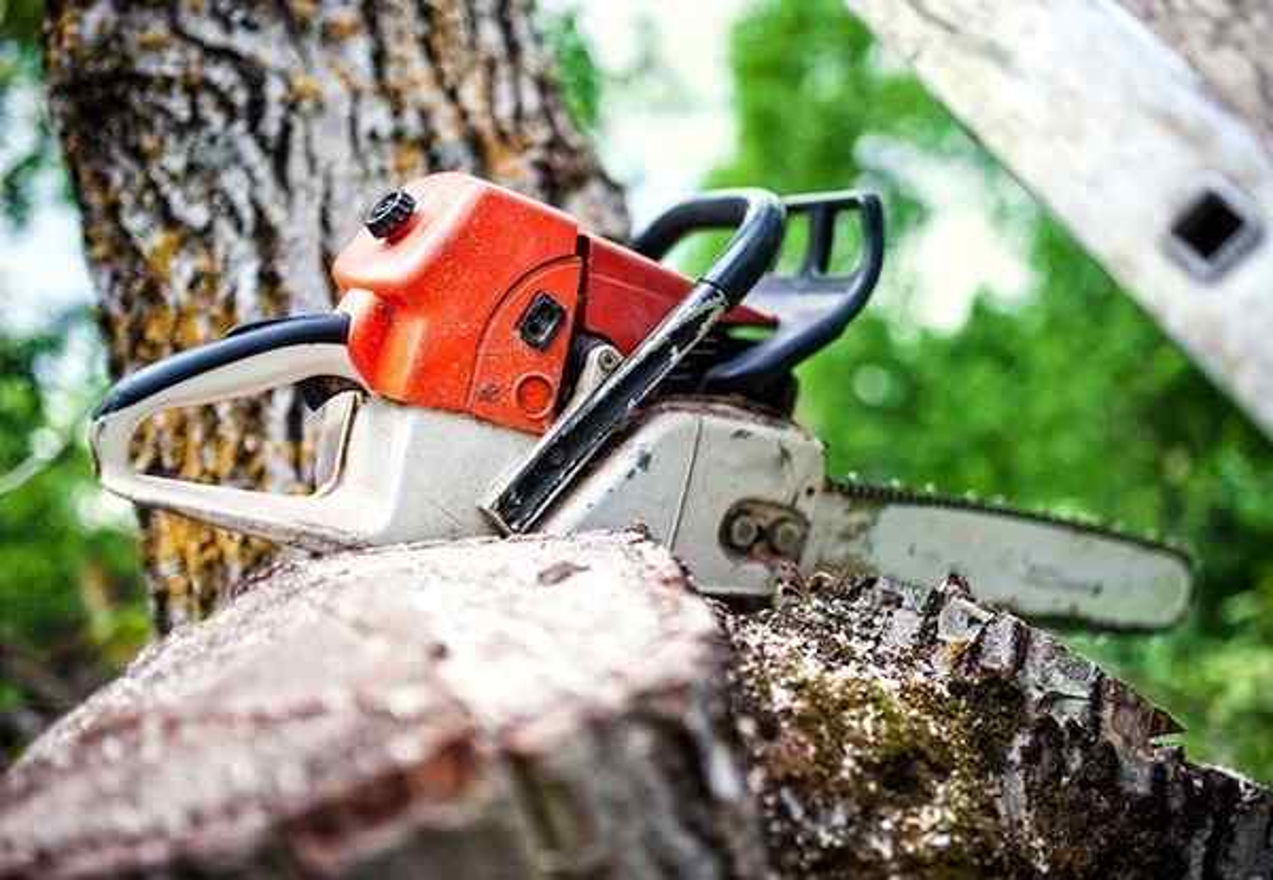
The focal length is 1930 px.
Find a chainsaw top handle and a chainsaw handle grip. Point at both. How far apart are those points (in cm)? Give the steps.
Chainsaw top handle: at (648, 355), depth ≈ 116.1 cm
Chainsaw handle grip: at (213, 386), depth ≈ 109.2 cm
Gap in the image plane ≈ 24.8 cm
Depth gap = 116.1 - 109.2 = 6.9 cm
Distance = √(gap in the image plane² + depth gap²) = √(24.8² + 6.9²) = 25.7 cm
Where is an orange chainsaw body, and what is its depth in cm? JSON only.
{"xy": [491, 302], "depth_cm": 114.0}
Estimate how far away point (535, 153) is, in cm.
149.1
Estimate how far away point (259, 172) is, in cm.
140.7
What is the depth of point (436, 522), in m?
1.14
